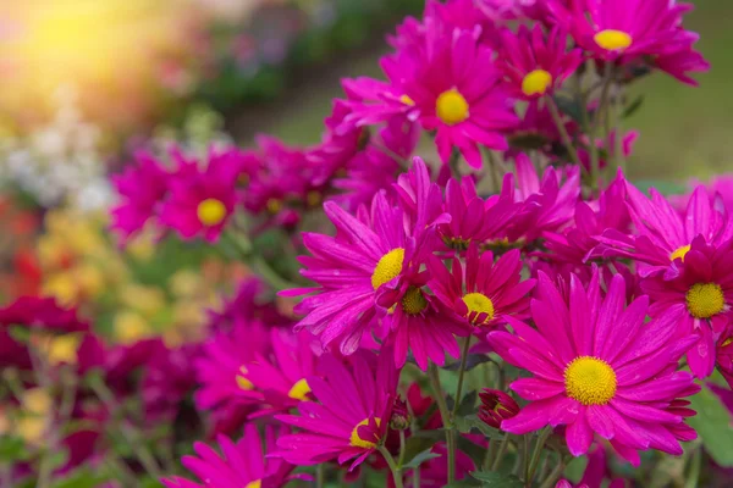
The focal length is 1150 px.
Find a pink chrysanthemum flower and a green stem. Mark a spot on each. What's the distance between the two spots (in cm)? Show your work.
Pink chrysanthemum flower: at (596, 370), depth ≈ 33.5 cm
Green stem: at (445, 419), depth ≈ 36.3 cm
Difference across the image ≈ 4.6 cm
Depth difference = 36.3 - 33.5 = 2.8 cm
Distance = √(difference across the image² + depth difference²) = √(4.6² + 2.8²) = 5.4 cm
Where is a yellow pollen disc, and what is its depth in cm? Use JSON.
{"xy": [590, 381], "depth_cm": 33.3}
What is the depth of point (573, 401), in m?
0.332
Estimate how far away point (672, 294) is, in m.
0.346
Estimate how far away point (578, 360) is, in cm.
33.8
